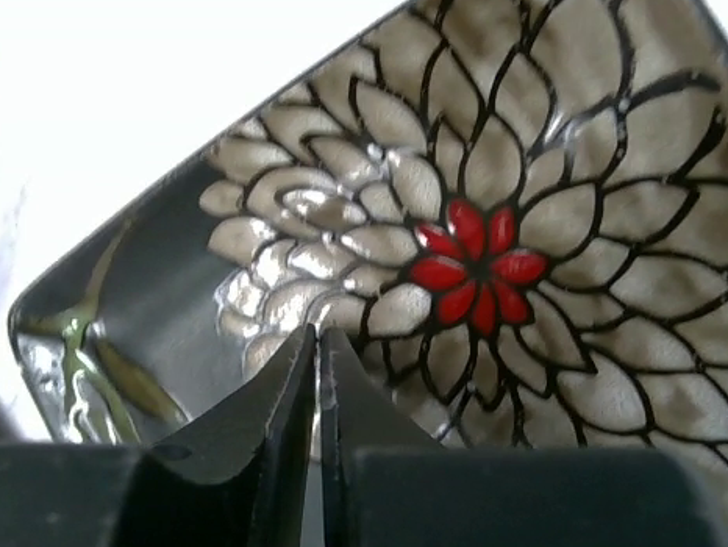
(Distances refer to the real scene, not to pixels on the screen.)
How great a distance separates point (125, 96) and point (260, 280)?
70mm

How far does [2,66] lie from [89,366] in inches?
4.10

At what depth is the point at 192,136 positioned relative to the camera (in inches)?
6.54

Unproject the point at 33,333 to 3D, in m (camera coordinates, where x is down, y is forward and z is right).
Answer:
(0.018, 0.175, -0.097)

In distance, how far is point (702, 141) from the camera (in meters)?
0.10

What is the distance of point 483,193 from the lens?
12.4 centimetres

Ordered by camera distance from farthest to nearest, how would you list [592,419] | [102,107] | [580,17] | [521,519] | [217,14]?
[102,107]
[217,14]
[592,419]
[580,17]
[521,519]

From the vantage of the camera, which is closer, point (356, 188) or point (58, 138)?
point (356, 188)

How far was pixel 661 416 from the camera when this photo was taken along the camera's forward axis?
11.9cm

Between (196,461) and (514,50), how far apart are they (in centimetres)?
8.5

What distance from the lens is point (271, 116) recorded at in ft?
0.42

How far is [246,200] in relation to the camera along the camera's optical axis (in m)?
0.14

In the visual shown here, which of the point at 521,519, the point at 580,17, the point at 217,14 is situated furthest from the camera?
the point at 217,14

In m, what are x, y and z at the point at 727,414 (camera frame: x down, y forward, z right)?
(0.026, 0.111, 0.066)

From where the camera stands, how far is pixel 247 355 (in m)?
0.16

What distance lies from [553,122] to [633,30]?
0.068ft

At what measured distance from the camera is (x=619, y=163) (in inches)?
4.24

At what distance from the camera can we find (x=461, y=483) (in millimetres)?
33

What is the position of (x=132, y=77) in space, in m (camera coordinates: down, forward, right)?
(-0.056, 0.172, -0.066)

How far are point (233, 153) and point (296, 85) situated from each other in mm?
24

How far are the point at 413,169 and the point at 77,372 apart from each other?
0.390 feet

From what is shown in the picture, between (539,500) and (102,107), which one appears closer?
(539,500)
